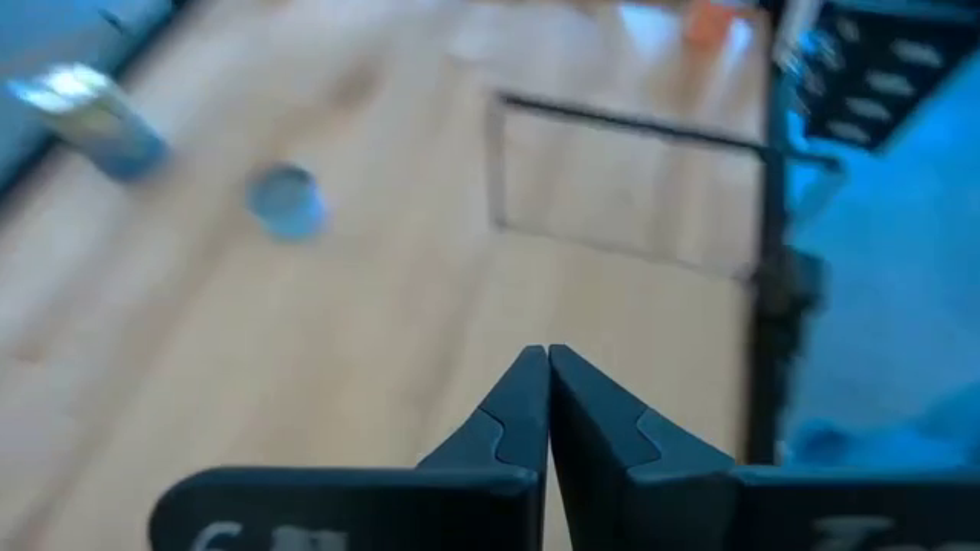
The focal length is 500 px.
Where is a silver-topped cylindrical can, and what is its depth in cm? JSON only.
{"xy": [77, 98], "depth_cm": 43.5}
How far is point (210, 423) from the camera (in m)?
0.39
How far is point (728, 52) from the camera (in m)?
0.59
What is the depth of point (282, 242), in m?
0.47
